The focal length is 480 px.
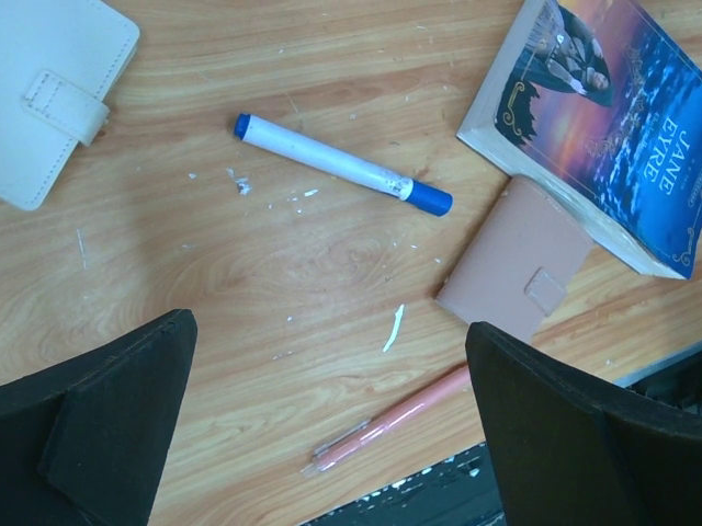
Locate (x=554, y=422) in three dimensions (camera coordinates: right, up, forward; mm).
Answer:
(39, -31, 92)

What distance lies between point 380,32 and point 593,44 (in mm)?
147

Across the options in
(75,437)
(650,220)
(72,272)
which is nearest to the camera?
(75,437)

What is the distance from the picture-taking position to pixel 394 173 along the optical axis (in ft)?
0.970

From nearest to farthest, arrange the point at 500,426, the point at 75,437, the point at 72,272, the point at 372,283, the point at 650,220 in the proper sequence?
the point at 75,437
the point at 500,426
the point at 72,272
the point at 372,283
the point at 650,220

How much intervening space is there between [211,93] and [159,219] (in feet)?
0.251

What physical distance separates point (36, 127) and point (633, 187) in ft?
1.218

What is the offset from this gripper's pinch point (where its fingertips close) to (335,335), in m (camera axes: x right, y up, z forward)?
(-0.003, -0.027, 0.157)

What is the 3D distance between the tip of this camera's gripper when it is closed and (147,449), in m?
0.062

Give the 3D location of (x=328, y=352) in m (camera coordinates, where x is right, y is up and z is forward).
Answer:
(-0.015, -0.058, 0.305)

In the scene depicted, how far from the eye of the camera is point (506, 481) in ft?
0.379

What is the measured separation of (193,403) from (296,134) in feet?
0.558

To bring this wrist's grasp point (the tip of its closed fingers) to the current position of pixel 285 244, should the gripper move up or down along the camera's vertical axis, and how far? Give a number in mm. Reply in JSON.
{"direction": "up", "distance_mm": 31}

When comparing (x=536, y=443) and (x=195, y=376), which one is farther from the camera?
(x=195, y=376)

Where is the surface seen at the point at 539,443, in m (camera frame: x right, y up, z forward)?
(0.039, -0.037, 0.098)

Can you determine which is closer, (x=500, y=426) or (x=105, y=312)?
(x=500, y=426)

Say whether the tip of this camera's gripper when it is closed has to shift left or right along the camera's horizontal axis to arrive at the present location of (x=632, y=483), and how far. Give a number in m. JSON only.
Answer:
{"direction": "right", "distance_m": 0.047}

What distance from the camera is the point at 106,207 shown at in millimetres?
249

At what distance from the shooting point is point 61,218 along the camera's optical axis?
9.52 inches

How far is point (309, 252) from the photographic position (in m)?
0.293

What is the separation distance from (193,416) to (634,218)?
32.8 centimetres

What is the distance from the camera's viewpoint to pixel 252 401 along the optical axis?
0.290 m

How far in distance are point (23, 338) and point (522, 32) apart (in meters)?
0.348

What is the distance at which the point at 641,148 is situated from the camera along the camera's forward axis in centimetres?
34.6

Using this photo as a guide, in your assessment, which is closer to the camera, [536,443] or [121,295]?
[536,443]

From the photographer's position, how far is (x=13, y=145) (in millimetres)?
212

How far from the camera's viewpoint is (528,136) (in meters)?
0.302
